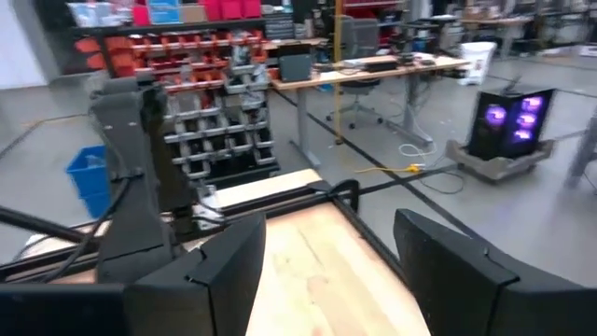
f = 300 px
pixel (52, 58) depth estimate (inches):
206.9
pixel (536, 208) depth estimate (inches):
81.4
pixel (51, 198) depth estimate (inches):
95.3
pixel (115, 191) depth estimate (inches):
12.4
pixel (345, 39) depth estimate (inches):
149.5
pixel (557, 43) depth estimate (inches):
233.1
